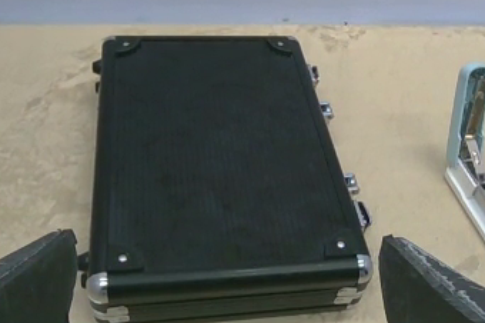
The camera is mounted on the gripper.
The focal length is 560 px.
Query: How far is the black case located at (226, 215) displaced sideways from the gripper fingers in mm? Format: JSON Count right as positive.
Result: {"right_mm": -15}
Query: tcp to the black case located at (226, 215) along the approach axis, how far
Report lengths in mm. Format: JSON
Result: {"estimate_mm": 167}
